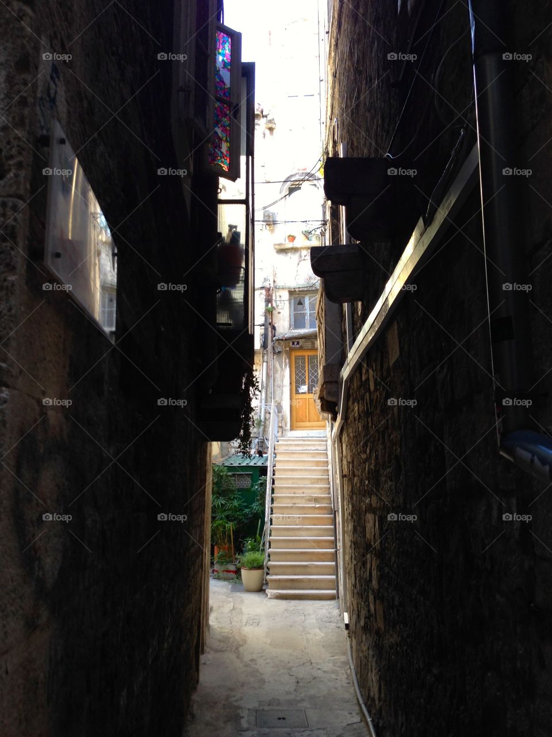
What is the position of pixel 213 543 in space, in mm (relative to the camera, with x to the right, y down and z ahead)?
(-1238, 3462, 11367)

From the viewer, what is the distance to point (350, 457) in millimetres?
5922

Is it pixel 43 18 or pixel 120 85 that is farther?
pixel 120 85

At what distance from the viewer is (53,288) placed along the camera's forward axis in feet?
4.51

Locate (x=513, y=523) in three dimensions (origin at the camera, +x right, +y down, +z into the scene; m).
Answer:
(0.62, 0.40, 1.50)

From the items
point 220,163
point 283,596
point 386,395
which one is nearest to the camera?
point 386,395

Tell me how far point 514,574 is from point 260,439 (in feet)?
43.9

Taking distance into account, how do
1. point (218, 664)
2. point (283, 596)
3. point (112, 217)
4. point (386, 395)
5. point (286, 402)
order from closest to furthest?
point (112, 217) → point (386, 395) → point (218, 664) → point (283, 596) → point (286, 402)

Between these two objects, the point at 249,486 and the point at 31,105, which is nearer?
the point at 31,105

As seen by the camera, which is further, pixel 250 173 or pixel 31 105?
pixel 250 173

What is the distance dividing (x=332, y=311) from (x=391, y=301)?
460cm

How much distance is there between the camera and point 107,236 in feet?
6.23

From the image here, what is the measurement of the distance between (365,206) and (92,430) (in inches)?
78.6

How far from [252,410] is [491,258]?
5.35 meters

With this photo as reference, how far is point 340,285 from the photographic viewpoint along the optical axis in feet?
14.6

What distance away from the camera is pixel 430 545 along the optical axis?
7.87ft

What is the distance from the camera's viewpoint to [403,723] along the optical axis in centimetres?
291

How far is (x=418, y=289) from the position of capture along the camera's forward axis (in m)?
2.62

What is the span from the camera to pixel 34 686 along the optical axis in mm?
1262

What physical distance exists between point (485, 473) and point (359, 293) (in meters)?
2.92

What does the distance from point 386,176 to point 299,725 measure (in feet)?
13.2

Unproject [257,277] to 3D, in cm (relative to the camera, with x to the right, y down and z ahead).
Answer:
(-53, -265, 1667)

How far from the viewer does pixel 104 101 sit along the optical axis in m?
1.96
